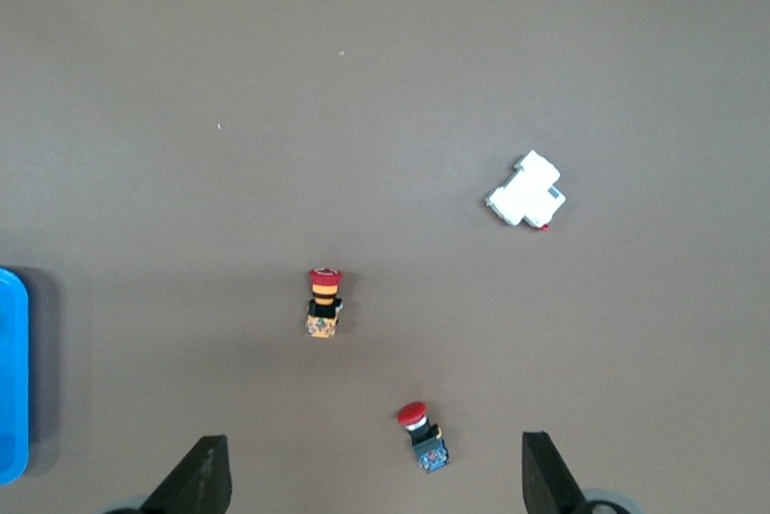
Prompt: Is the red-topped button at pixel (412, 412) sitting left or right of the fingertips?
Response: right

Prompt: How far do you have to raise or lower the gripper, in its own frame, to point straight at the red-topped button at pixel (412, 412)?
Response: down: 6.7 inches

